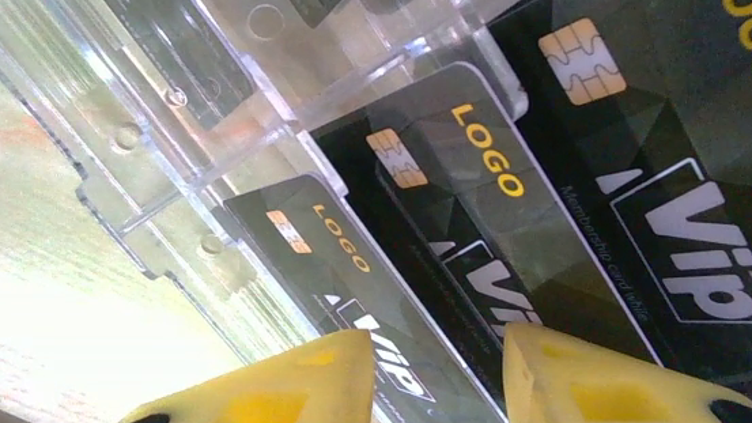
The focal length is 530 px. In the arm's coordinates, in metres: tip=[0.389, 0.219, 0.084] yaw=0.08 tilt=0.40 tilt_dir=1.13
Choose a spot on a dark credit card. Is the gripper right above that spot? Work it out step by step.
Dark credit card: at (686, 67)
Where the gripper would land: (435, 345)
Gap right in the picture ≈ 0.025 m
Gap up in the picture ≈ 0.047 m
Picture right, in the arm's axes = (cos(yaw), sin(yaw)) = (cos(0.08), sin(0.08)) = (0.997, 0.080)
Picture up, in the arm's axes = (-sin(yaw), cos(yaw)) = (-0.080, 0.997)
Move = gap right × picture right + gap up × picture up = 0.025 × (0.997, 0.080) + 0.047 × (-0.080, 0.997) = (0.021, 0.049) m
Target = tip + move = (0.389, 0.219) + (0.021, 0.049) = (0.410, 0.268) m
Distance to move = √(0.021² + 0.049²) = 0.053 m
Lined up (within 0.02 m)? 0.053 ≥ 0.02, so no
